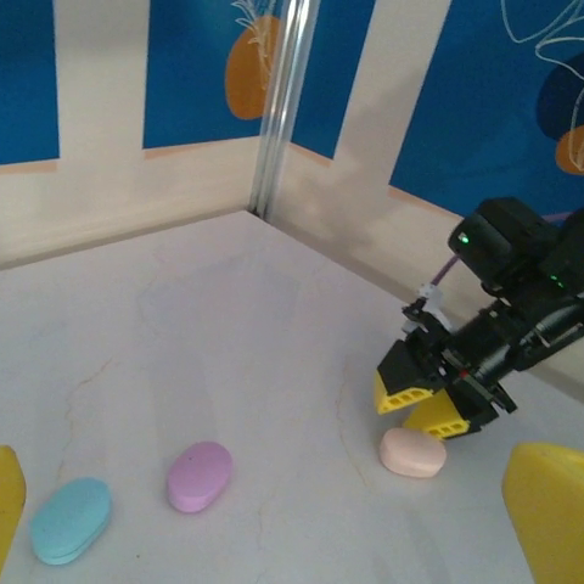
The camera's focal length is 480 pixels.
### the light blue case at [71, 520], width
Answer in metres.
The span of the light blue case at [71, 520] from edge to edge is 0.043 metres.

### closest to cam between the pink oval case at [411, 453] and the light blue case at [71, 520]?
Of the pink oval case at [411, 453] and the light blue case at [71, 520], the camera is closer to the light blue case.

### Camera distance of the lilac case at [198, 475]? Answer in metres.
Looking through the camera, the lilac case at [198, 475] is about 0.375 metres away.

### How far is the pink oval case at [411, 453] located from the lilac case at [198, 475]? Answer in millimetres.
The Euclidean distance from the pink oval case at [411, 453] to the lilac case at [198, 475] measures 195 millimetres.

